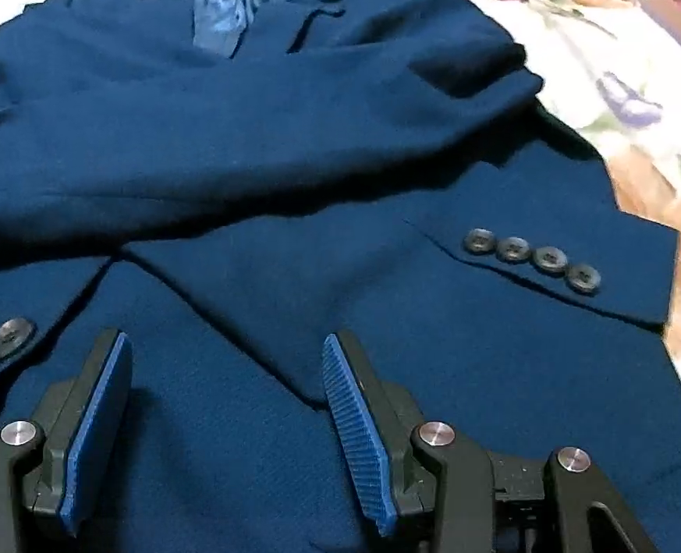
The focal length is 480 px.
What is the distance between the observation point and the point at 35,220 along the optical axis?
155 mm

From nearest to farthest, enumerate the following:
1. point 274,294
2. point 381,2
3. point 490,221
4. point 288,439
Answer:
1. point 288,439
2. point 274,294
3. point 490,221
4. point 381,2

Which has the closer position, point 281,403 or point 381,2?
point 281,403

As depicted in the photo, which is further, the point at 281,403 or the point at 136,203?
the point at 136,203

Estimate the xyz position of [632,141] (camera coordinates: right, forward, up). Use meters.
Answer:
(0.205, 0.280, 0.082)

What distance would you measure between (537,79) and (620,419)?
205 millimetres

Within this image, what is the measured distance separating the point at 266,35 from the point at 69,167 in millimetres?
207

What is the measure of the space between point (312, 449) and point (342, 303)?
50 mm

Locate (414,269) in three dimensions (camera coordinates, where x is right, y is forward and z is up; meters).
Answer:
(0.026, 0.170, 0.002)

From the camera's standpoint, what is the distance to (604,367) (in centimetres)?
13.4

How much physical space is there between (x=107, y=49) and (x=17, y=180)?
0.16 m

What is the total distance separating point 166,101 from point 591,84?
31.9cm

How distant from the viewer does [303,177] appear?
0.617 feet

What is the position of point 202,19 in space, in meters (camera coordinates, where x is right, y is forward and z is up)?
(-0.106, 0.348, 0.210)

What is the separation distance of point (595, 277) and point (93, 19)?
0.38m

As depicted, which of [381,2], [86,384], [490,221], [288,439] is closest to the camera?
[86,384]

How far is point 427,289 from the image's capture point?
0.16 metres

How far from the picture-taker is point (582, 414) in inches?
4.85

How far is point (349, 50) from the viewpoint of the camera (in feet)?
0.78

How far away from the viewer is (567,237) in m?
0.18

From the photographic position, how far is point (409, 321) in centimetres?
15.2

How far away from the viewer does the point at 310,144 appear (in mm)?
193
